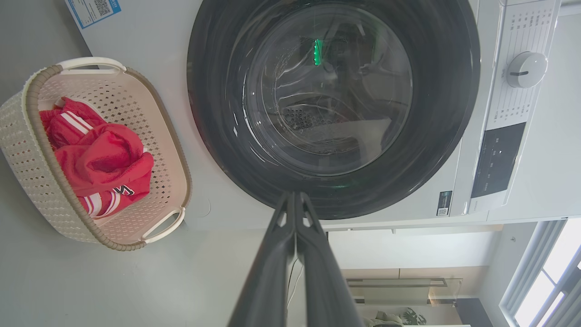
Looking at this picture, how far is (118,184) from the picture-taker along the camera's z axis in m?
0.27

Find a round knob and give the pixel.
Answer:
(526, 69)

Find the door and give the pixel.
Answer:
(332, 100)
